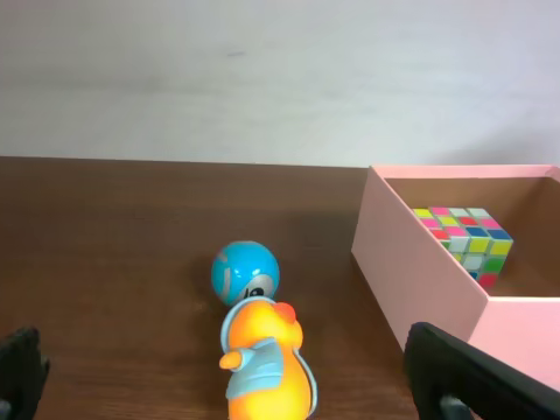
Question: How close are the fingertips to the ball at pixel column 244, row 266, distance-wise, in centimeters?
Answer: 21.9 cm.

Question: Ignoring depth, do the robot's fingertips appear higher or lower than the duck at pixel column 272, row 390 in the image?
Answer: Higher.

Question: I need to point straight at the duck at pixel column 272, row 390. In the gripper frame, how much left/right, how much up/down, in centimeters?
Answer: Right: 2.6 cm, down: 12.0 cm.

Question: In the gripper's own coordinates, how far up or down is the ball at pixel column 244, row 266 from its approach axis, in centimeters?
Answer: Down: 10.7 cm.

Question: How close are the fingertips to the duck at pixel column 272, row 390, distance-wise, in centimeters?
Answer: 14.7 cm.

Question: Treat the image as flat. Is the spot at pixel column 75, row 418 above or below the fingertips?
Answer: Below.

